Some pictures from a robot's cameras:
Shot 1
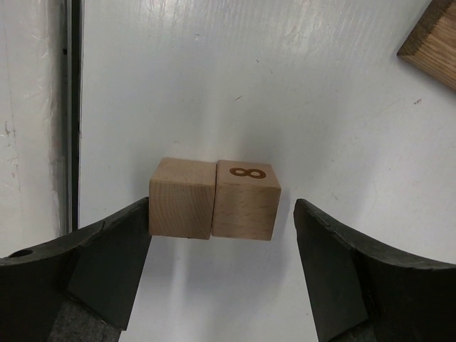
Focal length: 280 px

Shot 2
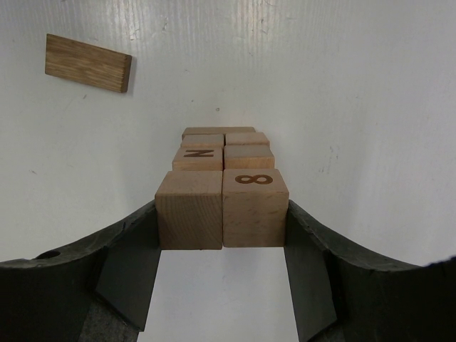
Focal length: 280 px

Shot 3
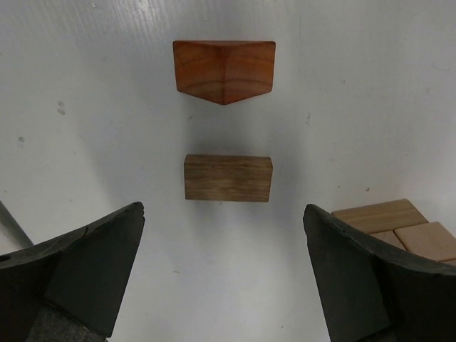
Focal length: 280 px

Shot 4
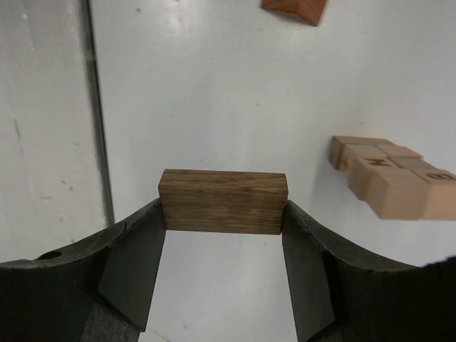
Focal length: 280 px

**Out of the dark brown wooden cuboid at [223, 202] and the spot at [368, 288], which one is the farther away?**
dark brown wooden cuboid at [223, 202]

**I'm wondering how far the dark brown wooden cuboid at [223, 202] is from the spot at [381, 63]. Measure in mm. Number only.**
244

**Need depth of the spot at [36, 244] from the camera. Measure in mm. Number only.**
381

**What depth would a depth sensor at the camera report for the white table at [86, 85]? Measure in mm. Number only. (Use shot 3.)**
172

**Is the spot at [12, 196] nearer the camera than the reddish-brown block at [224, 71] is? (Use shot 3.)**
no

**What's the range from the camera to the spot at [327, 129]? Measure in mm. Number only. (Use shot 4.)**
306

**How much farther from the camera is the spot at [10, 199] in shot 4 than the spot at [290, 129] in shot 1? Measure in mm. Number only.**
208

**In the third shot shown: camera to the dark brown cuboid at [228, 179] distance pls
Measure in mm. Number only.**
190

